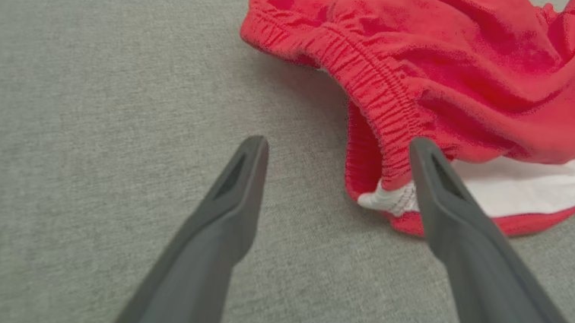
What's the depth to pixel (389, 116)?
0.130 meters
Pixel (369, 292) further away than pixel (131, 20)? True or false?
False
Looking at this photo, what's the depth of pixel (49, 69)?
0.212 meters
Which is nearest the camera out of pixel (22, 256) and pixel (131, 165)?
Pixel (22, 256)
How far does the camera sit from pixel (370, 8)?
0.159 meters
